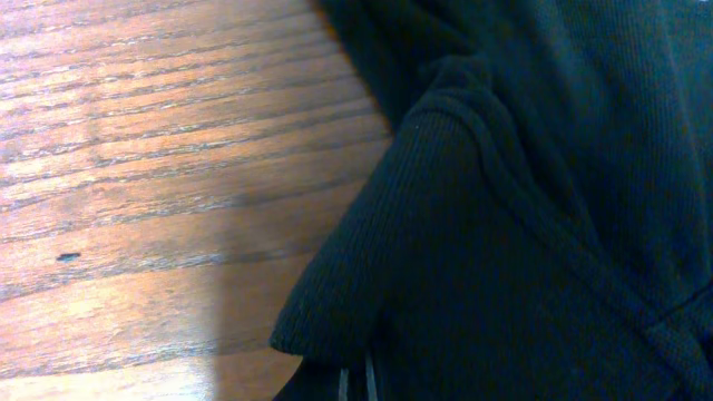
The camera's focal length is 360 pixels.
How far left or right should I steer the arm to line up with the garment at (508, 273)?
5 cm to the right
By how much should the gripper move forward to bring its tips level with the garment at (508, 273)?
2 cm
